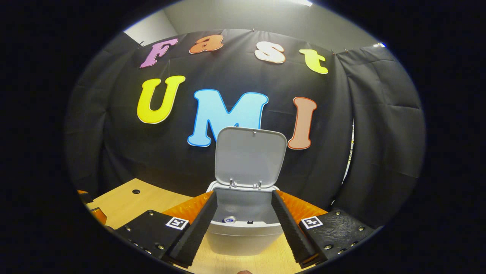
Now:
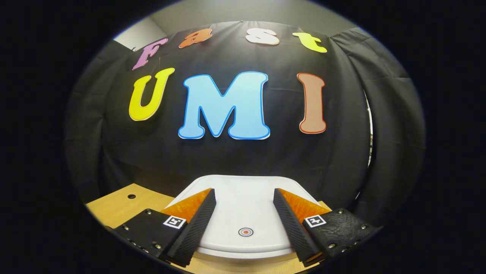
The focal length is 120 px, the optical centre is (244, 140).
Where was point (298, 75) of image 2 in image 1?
[295, 99]
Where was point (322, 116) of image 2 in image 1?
[308, 135]
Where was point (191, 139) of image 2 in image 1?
[199, 146]
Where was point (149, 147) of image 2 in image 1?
[157, 149]
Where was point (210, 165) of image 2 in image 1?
[214, 169]
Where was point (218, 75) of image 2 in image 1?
[225, 91]
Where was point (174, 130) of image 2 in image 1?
[183, 136]
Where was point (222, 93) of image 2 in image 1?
[228, 110]
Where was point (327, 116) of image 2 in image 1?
[313, 135]
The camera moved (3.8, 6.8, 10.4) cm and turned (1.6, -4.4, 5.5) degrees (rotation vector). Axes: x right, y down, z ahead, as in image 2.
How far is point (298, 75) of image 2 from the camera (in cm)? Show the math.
Match in image 1: (295, 99)
Lens distortion: too large to triangulate
Estimated depth ≈ 40.7 cm
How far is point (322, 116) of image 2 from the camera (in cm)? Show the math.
Match in image 1: (308, 135)
Lens distortion: too large to triangulate
Estimated depth ≈ 44.1 cm
